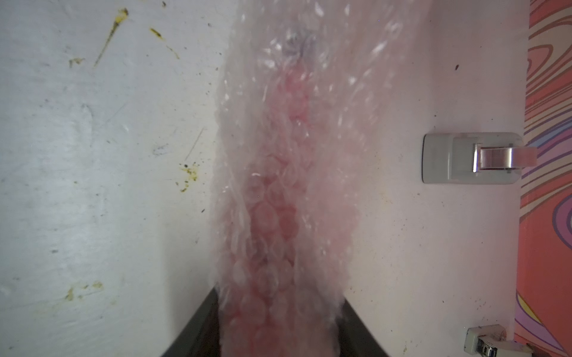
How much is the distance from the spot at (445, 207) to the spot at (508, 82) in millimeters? 261
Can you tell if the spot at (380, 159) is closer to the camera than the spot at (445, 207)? Yes
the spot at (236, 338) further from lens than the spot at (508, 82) No
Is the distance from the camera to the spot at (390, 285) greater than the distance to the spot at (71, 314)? Yes
